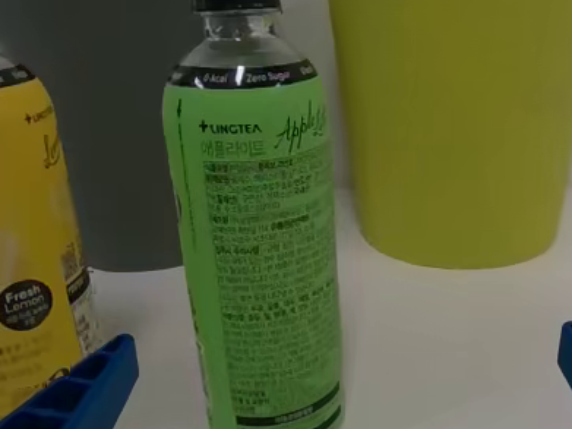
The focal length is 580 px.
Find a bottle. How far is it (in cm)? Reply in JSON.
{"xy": [247, 136], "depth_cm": 19.5}
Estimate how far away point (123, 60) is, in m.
0.349
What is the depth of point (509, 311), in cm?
34.7
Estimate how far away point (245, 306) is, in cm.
21.5
